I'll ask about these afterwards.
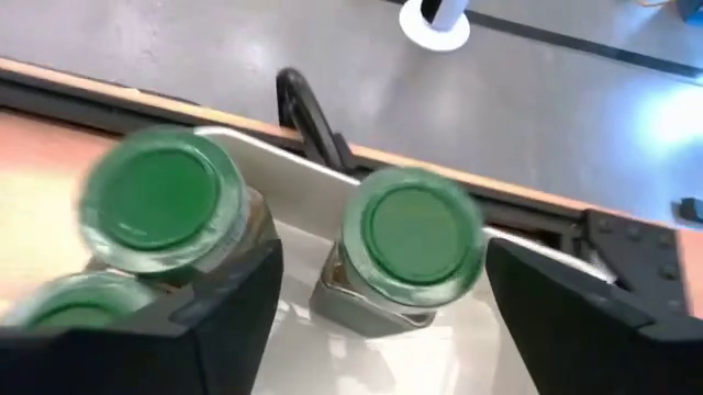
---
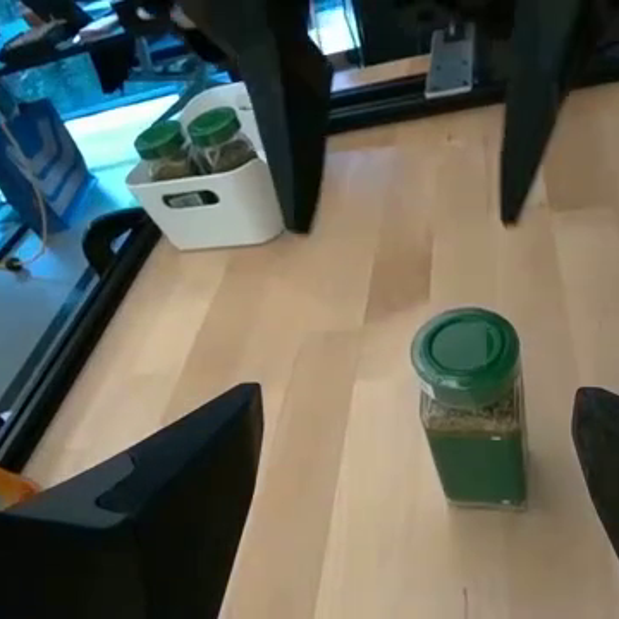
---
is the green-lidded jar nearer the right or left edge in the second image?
Right
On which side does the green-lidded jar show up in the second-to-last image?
Left
